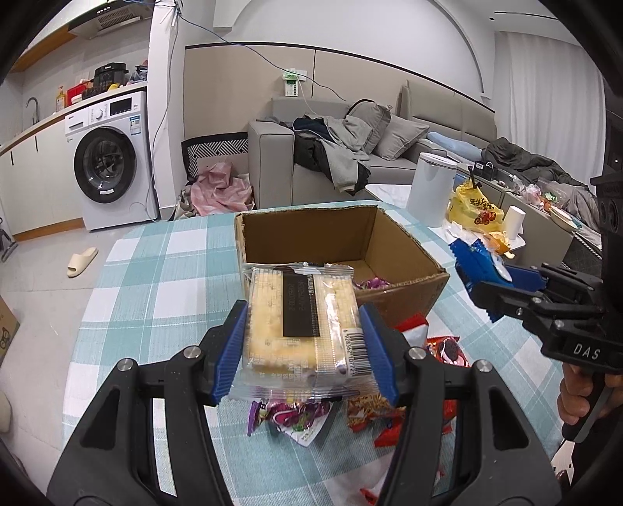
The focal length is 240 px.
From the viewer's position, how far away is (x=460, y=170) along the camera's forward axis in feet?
4.475

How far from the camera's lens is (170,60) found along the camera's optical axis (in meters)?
1.071

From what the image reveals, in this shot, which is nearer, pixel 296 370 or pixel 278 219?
pixel 296 370

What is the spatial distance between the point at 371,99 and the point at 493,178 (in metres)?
1.455

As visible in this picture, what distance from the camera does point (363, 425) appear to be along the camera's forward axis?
20.7 centimetres

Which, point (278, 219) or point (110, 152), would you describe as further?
point (110, 152)

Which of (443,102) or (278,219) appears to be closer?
(278,219)

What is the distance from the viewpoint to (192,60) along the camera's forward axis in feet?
4.614

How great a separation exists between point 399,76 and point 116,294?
9.352 ft

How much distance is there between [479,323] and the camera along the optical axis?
327 mm

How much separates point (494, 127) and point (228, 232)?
425.9 centimetres

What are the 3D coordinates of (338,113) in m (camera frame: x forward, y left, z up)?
(1.906, -0.300, 1.169)

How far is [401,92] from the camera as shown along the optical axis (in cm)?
207.6

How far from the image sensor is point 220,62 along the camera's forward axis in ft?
4.910

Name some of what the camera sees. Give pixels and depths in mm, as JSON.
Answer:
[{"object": "open cardboard box", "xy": [401, 249], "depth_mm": 356}, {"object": "white washing machine", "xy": [111, 171], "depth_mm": 1263}, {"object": "clothes-strewn grey sofa", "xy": [350, 155], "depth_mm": 1586}]

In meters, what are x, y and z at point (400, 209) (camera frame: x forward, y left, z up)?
(0.773, -0.329, 0.117)

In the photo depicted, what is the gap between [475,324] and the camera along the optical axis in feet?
1.075

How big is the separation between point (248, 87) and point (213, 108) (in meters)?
0.345
